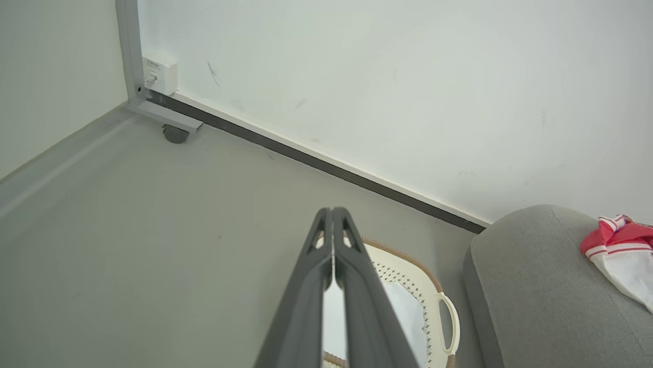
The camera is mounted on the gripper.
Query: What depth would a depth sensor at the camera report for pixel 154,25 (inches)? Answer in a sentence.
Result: From where the picture was taken, pixel 154,25 is about 25.7 inches away.
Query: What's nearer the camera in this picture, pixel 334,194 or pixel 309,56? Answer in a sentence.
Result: Of the two, pixel 334,194 and pixel 309,56, the one nearest the camera is pixel 309,56.
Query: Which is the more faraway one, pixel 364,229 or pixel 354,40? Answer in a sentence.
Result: Between pixel 364,229 and pixel 354,40, the one lying at greater depth is pixel 364,229.
